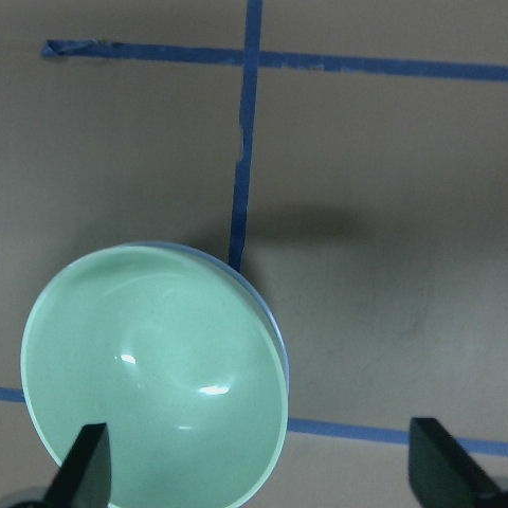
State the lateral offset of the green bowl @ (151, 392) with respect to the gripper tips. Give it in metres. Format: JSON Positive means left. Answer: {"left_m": 0.057}
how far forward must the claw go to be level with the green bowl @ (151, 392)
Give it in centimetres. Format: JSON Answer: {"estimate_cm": 16.6}
